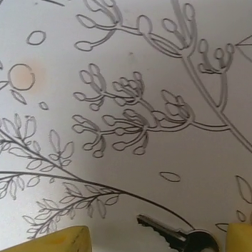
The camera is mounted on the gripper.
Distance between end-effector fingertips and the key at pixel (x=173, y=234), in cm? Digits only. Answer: 0.6
